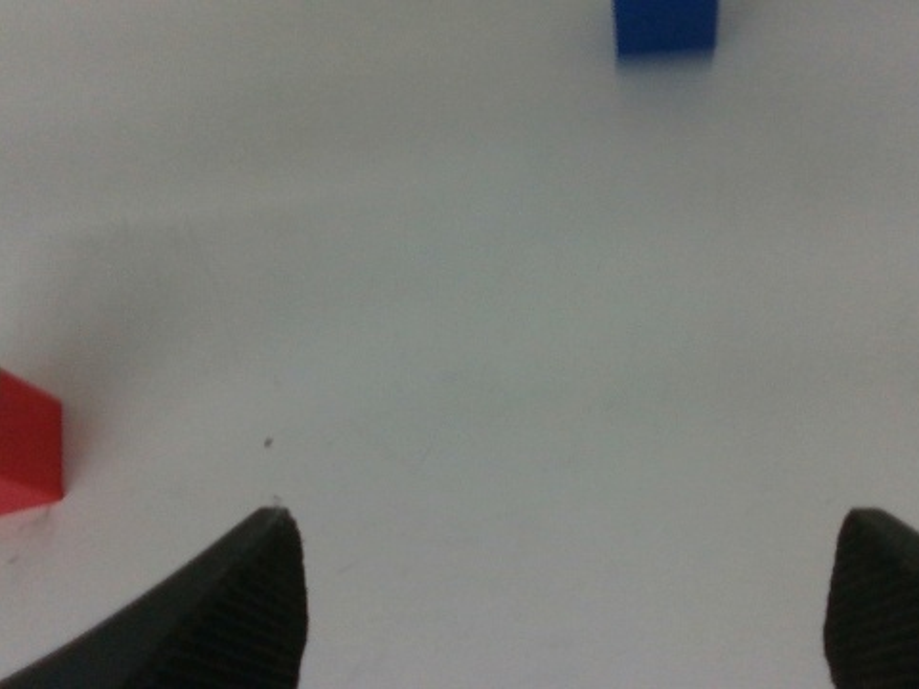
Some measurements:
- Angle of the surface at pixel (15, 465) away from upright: 0 degrees
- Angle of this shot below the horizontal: 63 degrees
